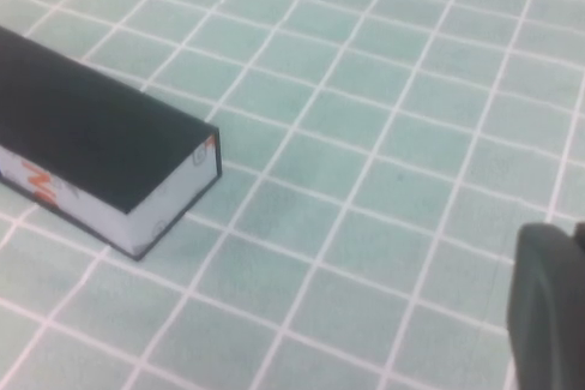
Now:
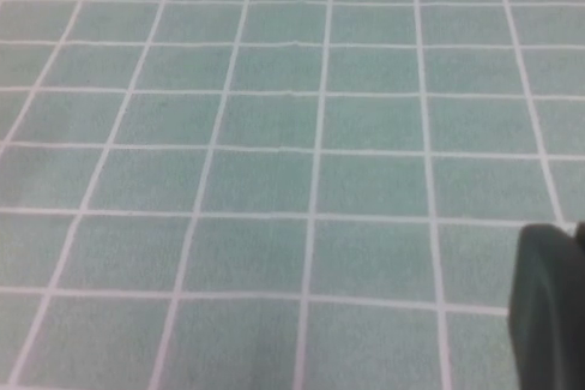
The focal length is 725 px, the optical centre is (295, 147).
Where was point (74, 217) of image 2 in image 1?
[311, 266]
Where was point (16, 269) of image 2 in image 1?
[258, 300]
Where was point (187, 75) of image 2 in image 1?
[426, 152]
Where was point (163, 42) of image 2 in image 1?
[409, 112]
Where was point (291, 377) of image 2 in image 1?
out of view
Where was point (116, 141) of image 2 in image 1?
[354, 202]
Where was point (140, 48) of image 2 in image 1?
[388, 112]
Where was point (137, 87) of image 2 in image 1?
[379, 152]
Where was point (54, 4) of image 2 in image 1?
[319, 45]
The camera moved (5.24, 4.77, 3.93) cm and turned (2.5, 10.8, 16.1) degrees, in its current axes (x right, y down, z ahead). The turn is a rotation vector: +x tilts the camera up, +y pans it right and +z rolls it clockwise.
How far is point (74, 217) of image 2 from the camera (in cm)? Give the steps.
Match in image 1: (311, 266)
Lens distortion: small
Corrected for the turn = (311, 266) rotated by (-2.5, -10.8, -16.1) degrees = (212, 310)
Parallax in x = 212 - 74 = 138 px
Pixels from centre = 212 - 295 = -83 px
Depth = (focal length × move right - pixels from centre × move ahead) / parallax = (725 × 5.24 - (-83) × 3.93) / 138 = (3799 - (-326.19)) / 138 = 4125.19 / 138 = 29.9 cm
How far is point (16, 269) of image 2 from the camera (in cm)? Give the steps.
Match in image 1: (258, 300)
Lens distortion: small
Corrected for the turn = (258, 300) rotated by (-2.5, -10.8, -16.1) degrees = (169, 361)
Parallax in x = 169 - 16 = 153 px
Pixels from centre = 169 - 295 = -126 px
Depth = (focal length × move right - pixels from centre × move ahead) / parallax = (725 × 5.24 - (-126) × 3.93) / 153 = (3799 - (-495.18)) / 153 = 4294.18 / 153 = 28.1 cm
